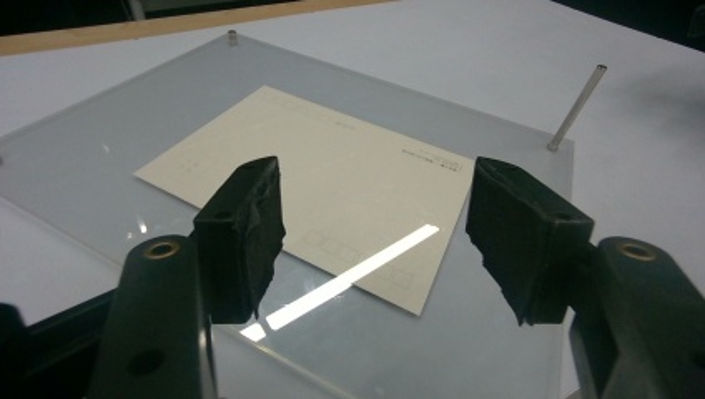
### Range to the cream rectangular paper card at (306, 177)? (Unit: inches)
Around 9.2 in.

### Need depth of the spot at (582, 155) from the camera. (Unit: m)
Looks like 0.287 m.

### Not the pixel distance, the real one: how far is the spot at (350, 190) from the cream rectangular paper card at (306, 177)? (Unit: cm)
Roughly 2.9 cm in a straight line.

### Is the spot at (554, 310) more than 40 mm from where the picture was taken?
Yes

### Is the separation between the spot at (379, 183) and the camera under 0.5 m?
Yes

